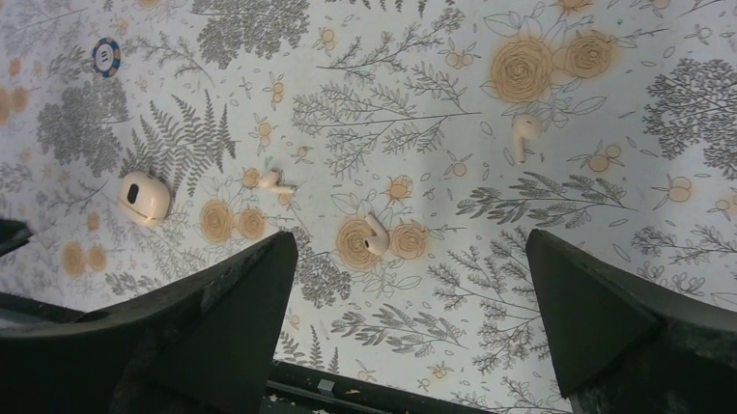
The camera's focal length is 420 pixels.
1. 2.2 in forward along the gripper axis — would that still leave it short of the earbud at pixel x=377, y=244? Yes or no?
Yes.
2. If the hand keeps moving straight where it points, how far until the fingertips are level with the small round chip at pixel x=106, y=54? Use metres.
0.294 m.
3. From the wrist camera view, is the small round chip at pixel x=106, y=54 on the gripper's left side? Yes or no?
Yes.
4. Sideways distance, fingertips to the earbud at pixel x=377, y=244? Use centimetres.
Left 2.6 cm.
